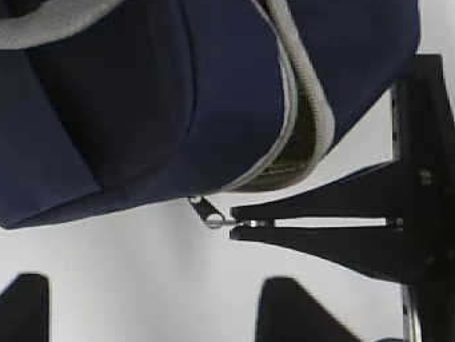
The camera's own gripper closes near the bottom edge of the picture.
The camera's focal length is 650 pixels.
wrist-cam fingertip alignment to the bag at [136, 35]:
left by 0.01 m, then up by 0.04 m
the bag forward distance from tips along the gripper's axis:
0.11 m
